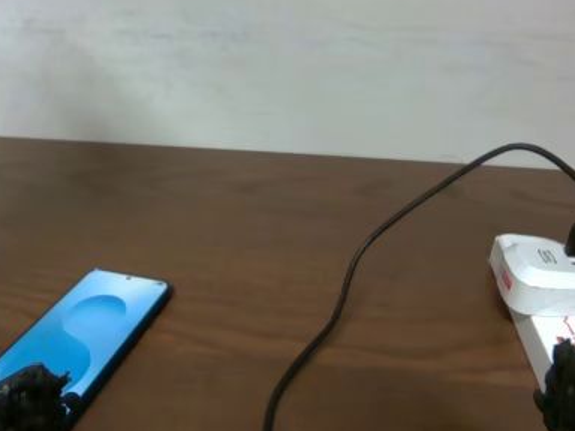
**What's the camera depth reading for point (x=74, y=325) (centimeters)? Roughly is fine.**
33 cm

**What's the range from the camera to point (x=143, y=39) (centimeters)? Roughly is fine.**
58 cm

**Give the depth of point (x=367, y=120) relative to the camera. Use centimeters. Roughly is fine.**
59 cm

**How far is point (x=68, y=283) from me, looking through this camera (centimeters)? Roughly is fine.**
39 cm

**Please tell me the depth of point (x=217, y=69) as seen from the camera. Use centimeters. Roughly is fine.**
58 cm

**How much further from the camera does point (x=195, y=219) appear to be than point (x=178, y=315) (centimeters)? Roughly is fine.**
12 cm

